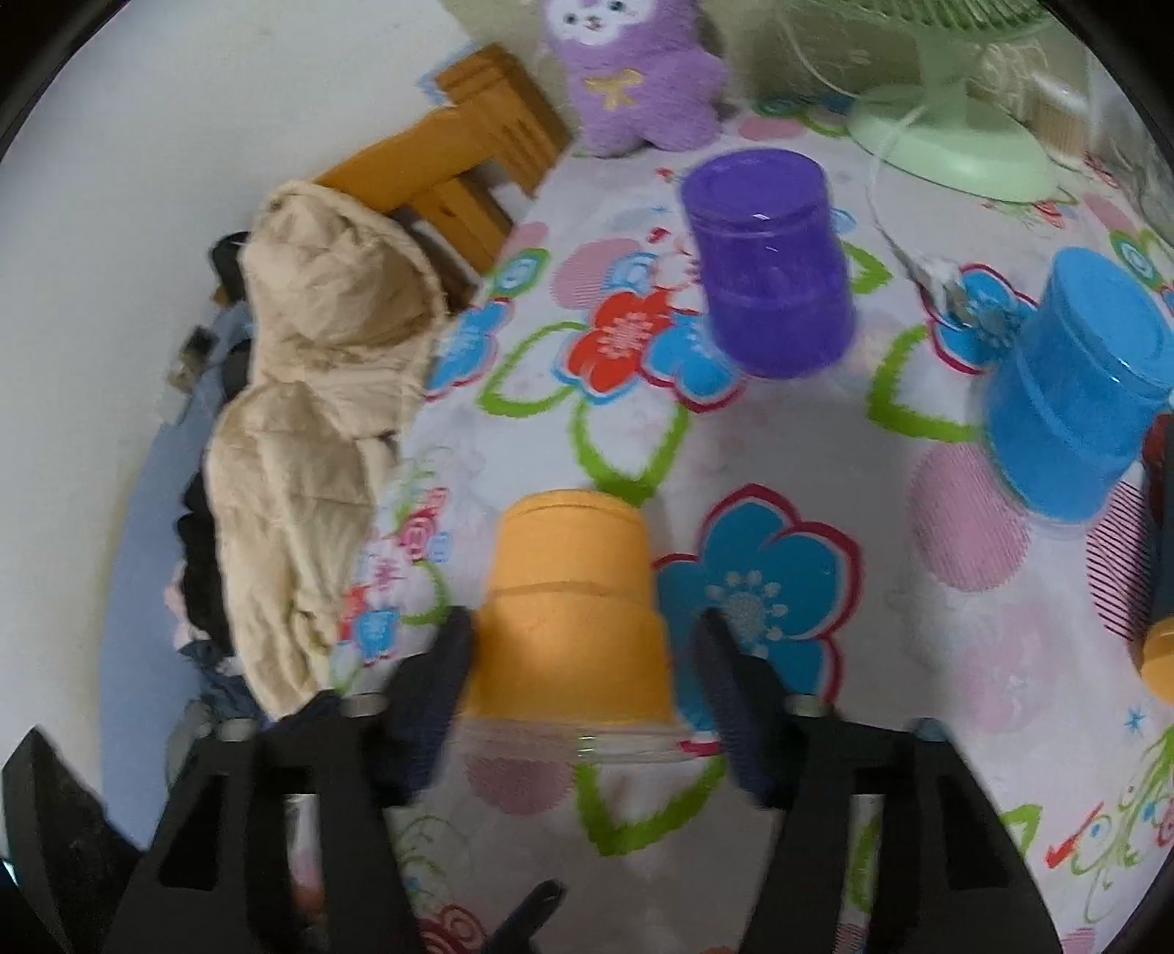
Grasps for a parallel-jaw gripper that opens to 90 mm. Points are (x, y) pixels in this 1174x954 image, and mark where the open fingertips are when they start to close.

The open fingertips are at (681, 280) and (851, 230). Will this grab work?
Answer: Yes

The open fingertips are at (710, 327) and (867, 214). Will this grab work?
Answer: Yes

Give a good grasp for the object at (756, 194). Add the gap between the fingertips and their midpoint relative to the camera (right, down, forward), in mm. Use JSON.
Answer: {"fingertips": [[671, 268], [866, 244]], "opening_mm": 76, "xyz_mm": [67, -91, 137]}

